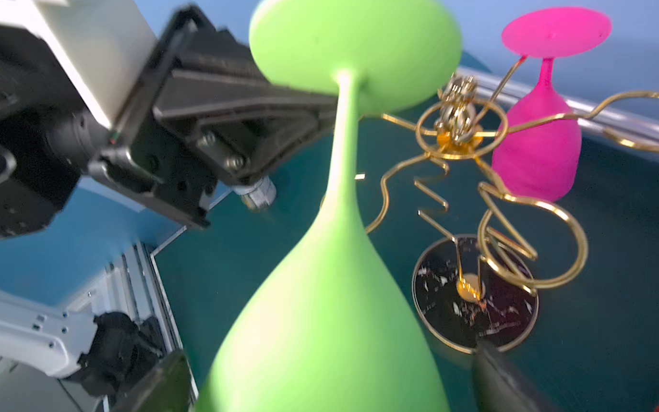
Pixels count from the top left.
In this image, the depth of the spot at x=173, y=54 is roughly one hundred forty-six millimetres.
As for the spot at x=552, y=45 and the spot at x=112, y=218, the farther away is the spot at x=112, y=218.
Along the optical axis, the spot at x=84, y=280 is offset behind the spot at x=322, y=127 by five hundred ninety-six millimetres.
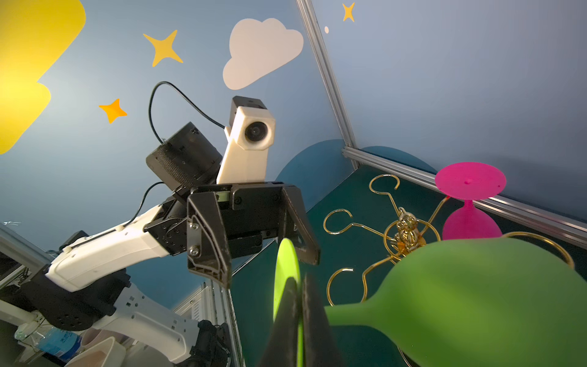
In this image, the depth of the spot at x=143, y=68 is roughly five hundred sixty-four millimetres.
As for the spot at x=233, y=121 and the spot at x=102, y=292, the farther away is the spot at x=102, y=292.
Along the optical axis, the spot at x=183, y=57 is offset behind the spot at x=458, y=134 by eighty-one millimetres.
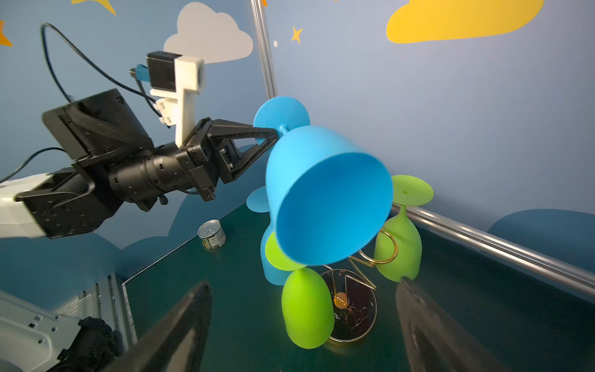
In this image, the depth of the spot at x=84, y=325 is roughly three hundred eighty-four millimetres.
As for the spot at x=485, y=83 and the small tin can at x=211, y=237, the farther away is the small tin can at x=211, y=237.
